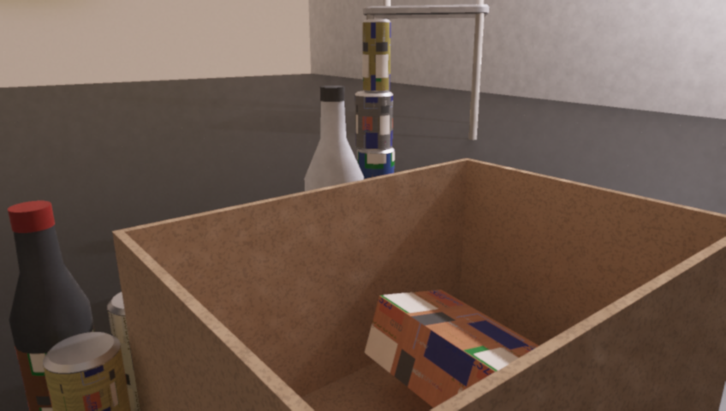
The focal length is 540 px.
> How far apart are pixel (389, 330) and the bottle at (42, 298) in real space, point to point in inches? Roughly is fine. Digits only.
12
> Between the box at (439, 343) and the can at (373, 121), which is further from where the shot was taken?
can
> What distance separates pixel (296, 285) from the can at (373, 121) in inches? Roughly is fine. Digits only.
22
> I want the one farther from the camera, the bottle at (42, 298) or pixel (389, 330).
pixel (389, 330)
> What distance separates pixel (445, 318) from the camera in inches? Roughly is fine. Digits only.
20
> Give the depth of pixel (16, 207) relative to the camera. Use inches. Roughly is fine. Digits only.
17
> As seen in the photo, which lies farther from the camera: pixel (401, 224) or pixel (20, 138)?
pixel (20, 138)
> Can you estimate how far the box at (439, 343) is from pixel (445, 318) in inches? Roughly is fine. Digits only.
2
